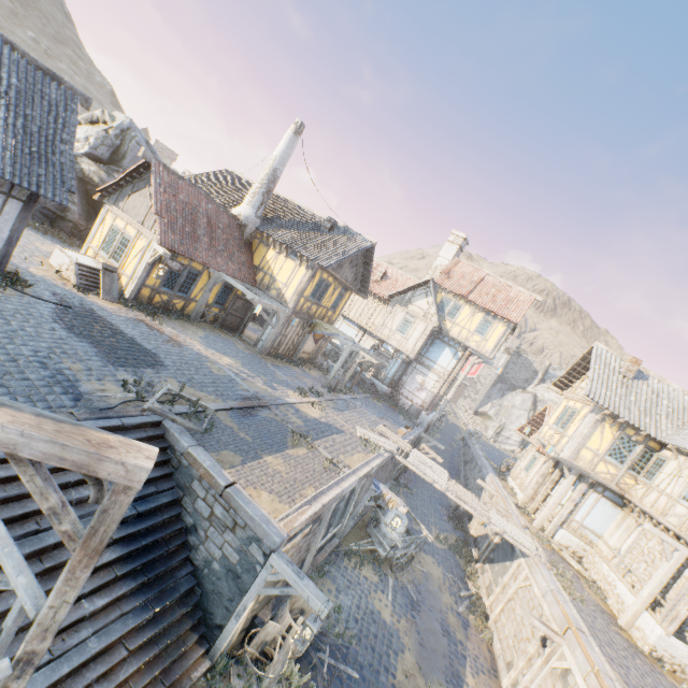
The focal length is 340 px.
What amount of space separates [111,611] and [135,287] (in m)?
11.7

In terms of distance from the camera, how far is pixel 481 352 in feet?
82.8

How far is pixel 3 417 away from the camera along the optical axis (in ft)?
7.24

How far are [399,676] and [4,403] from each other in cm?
1219

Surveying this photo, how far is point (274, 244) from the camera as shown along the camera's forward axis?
19609 millimetres

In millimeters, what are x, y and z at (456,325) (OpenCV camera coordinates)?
(8531, -1429, 26125)

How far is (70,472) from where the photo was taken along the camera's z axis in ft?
21.0

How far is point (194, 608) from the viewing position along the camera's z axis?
7480 millimetres

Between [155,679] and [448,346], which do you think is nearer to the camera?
[155,679]

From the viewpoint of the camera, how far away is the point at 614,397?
16.3 meters

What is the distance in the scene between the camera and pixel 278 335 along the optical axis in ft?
63.6

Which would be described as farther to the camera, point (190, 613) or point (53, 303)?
point (53, 303)

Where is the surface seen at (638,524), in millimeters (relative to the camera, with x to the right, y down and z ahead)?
(13027, 7978, 15242)

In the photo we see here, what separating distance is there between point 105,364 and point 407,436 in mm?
16107

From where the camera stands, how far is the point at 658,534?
12516 mm

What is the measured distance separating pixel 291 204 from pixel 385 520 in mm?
19272

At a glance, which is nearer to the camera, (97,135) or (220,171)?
(97,135)

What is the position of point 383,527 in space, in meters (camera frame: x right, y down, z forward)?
(1.58, 7.39, 13.88)

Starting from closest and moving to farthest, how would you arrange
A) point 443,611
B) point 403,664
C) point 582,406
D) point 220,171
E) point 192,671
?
point 192,671, point 403,664, point 443,611, point 582,406, point 220,171

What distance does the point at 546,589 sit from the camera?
12.2 m

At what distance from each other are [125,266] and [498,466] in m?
29.8

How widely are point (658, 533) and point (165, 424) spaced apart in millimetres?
17082

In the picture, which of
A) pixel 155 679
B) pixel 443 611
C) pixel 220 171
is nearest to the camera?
pixel 155 679
